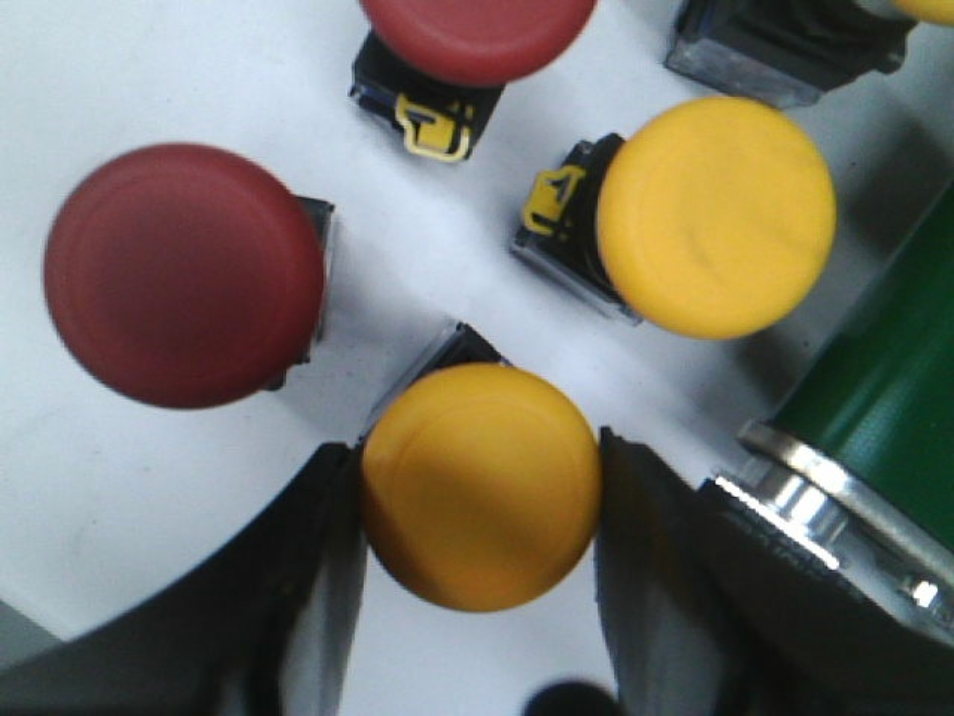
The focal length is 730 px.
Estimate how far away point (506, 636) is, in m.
0.194
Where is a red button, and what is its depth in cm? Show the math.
Location: (184, 272)
Opposite edges: (184, 145), (184, 406)
Span in the image = 406 - 145 = 261 px
True span ~ 3.7 cm
Depth = focal length * true span / span in the image = 730 * 3.7 / 261 = 10.3 cm
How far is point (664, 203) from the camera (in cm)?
11.3
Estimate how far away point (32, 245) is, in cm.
17.2
